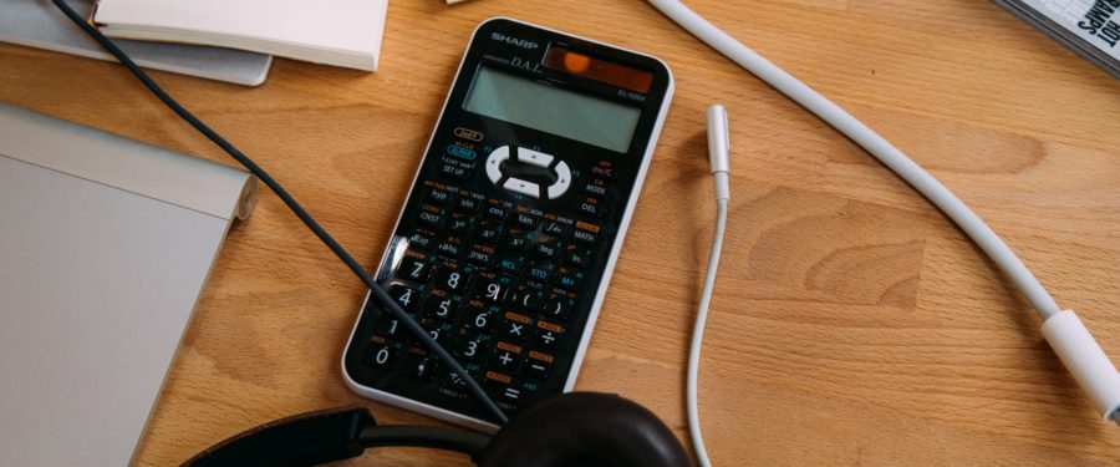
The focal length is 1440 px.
larger of pair the calculator lcd screen and the calculator at [510, 221] = calculator
the white cable connector at [719, 150] maximum length (centimeters) = 3.6
the white cable connector at [719, 150] physical width (centimeters) = 0.8
the calculator keypad width (real) (centimeters) = 8.3
the calculator at [510, 221] width, estimated (centimeters) = 8.2
